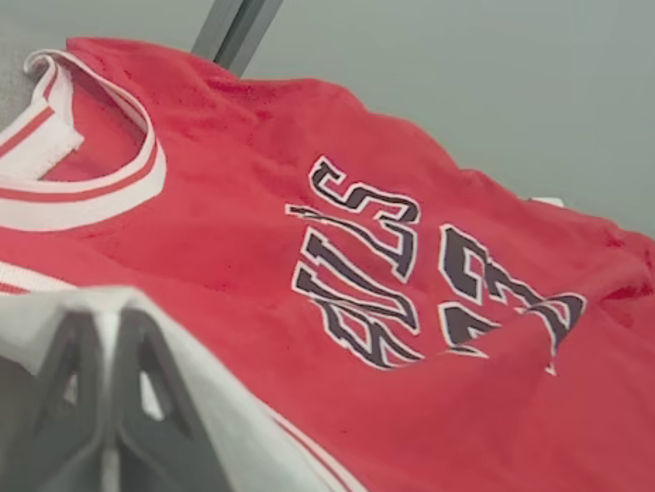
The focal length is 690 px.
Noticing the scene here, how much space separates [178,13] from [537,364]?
0.514 metres

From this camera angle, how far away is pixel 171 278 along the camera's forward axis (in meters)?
0.231

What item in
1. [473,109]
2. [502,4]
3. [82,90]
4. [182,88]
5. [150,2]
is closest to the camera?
[82,90]

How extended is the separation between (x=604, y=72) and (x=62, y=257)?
853 millimetres

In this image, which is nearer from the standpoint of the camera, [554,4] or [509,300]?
[509,300]

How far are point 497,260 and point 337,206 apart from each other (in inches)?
3.55

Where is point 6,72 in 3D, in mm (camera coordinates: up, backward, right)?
(84, -304, -148)

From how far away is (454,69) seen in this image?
85.5 cm

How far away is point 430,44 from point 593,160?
12.87 inches

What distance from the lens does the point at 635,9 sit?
0.884 meters

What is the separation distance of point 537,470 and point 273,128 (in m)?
0.188

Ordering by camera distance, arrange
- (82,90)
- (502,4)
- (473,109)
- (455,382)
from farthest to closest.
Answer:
(473,109), (502,4), (82,90), (455,382)

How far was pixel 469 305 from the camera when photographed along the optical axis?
0.333 meters

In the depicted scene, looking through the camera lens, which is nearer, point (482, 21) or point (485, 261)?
point (485, 261)

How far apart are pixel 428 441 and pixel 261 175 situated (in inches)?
5.68

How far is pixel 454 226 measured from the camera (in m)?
0.361

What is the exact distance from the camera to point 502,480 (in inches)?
10.10

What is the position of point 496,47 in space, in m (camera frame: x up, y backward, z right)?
(0.217, -0.852, 0.177)

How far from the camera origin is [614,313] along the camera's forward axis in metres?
0.418

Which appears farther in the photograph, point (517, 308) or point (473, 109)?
point (473, 109)

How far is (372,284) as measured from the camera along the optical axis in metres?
0.304

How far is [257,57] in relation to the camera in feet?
2.473

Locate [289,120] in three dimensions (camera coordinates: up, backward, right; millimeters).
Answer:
(62, -355, -20)
